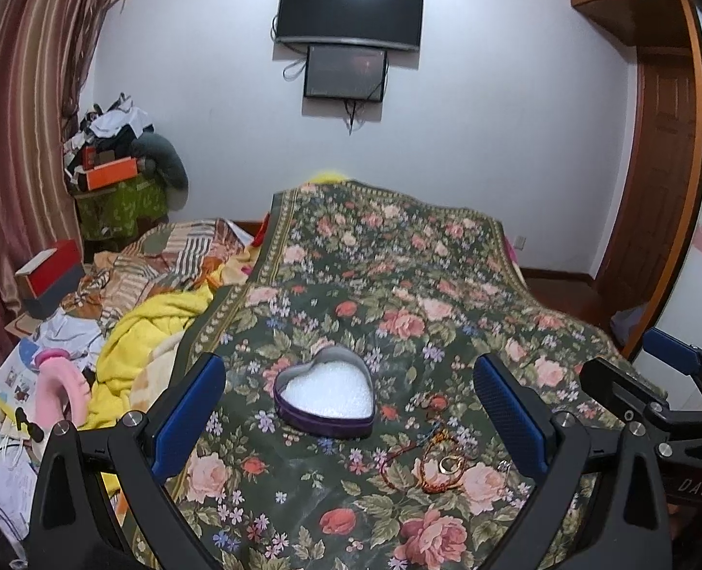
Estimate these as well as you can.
- depth reading for pixel (328, 173): 147.3 cm
- range pixel (328, 173) to pixel (453, 56): 94.2 cm
- dist pixel (459, 402) to pixel (450, 477): 9.9 cm
- pixel (293, 315) distance from pixel (555, 206): 190.1 cm
- viewer distance to pixel (459, 402): 30.1 cm
- pixel (450, 477) camera distance: 21.6 cm
